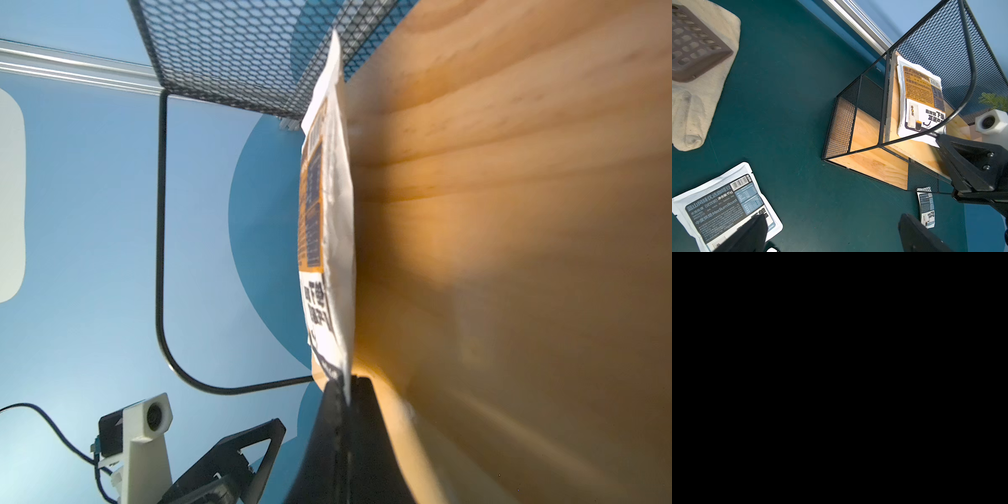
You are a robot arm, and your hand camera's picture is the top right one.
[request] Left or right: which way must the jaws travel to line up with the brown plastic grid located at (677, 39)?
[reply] Left
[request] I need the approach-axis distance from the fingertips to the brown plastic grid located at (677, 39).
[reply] Around 17.1 centimeters
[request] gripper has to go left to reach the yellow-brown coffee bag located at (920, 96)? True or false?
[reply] False
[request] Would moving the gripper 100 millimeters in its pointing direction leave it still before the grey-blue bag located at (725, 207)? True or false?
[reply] False
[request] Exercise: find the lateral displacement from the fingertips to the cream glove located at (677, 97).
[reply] 21.8 centimeters to the left
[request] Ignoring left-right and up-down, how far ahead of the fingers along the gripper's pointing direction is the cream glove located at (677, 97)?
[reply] Around 13.5 centimeters
